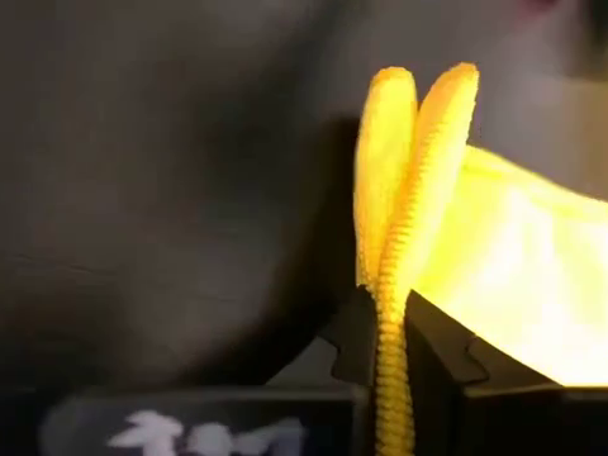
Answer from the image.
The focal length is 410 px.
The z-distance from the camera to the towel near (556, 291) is 15.7cm.
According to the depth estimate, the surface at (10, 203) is 8.7cm from the camera.
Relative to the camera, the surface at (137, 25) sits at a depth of 10.9cm.
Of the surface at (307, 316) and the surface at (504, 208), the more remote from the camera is the surface at (504, 208).
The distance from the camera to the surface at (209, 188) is 10.8cm.
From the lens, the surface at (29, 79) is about 9.4cm away.
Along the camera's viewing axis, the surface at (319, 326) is 11.3cm out.
